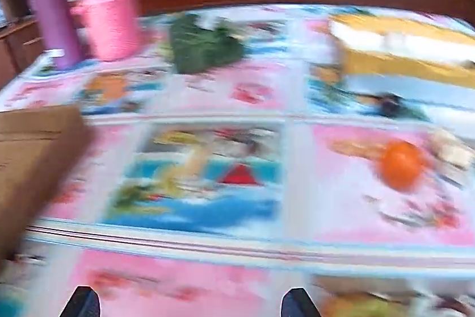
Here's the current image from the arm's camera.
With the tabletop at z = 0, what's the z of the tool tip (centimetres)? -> 5.3 cm
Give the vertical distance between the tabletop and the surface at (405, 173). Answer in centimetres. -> 1.9 cm
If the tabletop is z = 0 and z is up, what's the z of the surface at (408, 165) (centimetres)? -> 2.4 cm
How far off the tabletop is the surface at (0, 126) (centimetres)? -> 2.1 cm
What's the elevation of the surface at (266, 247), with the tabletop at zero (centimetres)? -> 0.0 cm
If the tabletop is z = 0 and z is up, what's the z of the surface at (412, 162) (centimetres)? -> 2.6 cm
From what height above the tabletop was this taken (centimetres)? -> 16.7 cm
